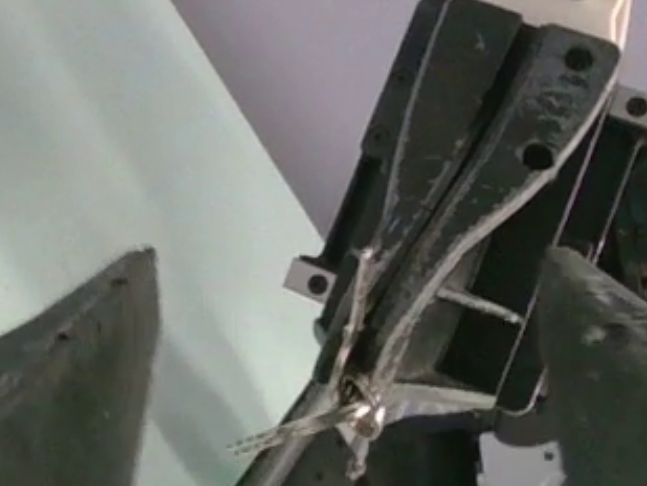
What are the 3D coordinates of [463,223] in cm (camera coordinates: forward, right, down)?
(19.9, 3.1, -0.5)

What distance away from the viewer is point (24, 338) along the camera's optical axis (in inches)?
4.22

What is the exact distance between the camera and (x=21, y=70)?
57.5cm

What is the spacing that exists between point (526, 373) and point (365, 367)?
7.6 centimetres

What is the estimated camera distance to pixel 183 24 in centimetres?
75.2

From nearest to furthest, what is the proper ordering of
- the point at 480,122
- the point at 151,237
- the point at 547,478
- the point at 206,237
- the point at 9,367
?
the point at 9,367 < the point at 480,122 < the point at 547,478 < the point at 151,237 < the point at 206,237

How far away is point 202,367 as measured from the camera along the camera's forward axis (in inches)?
23.53

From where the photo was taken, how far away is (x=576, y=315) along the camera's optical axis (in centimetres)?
12.3

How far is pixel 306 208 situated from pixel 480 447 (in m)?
0.353

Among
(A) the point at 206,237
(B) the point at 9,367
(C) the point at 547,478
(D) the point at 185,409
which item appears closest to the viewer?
(B) the point at 9,367

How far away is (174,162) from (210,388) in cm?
17.1

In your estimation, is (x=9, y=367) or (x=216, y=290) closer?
(x=9, y=367)

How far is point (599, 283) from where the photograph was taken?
0.124m

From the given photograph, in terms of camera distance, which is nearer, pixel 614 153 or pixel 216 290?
pixel 614 153

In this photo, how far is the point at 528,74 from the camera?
228 mm

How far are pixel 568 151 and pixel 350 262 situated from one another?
6.7 centimetres

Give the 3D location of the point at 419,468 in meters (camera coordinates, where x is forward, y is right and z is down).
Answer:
(0.511, 0.054, 0.124)

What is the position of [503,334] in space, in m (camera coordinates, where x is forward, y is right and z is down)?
(0.231, 0.046, 0.023)

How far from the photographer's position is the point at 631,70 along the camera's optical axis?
706 mm

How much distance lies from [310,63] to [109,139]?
237 millimetres

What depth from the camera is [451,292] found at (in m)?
0.214

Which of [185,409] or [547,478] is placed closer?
[547,478]

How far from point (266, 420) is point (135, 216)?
0.538ft
